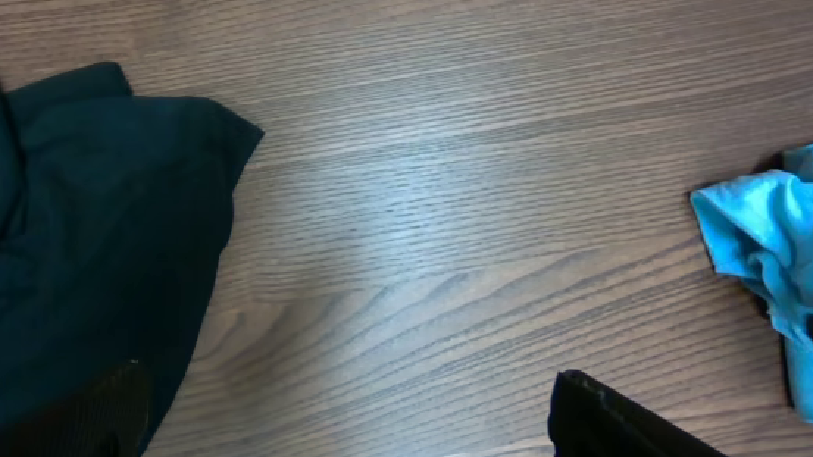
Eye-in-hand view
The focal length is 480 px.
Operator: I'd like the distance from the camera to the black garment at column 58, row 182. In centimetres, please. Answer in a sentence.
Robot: It's roughly 28.5 centimeters from the lens.
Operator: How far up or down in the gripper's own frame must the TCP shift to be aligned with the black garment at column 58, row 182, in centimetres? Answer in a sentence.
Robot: It's 3.4 centimeters down in the gripper's frame.
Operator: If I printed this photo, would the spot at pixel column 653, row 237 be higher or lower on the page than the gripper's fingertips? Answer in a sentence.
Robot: In the photo, the spot at pixel column 653, row 237 appears higher than the gripper's fingertips.
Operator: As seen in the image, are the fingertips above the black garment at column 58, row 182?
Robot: No.
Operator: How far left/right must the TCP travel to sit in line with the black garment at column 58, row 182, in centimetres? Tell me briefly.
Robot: Something like 17.5 centimeters to the left.
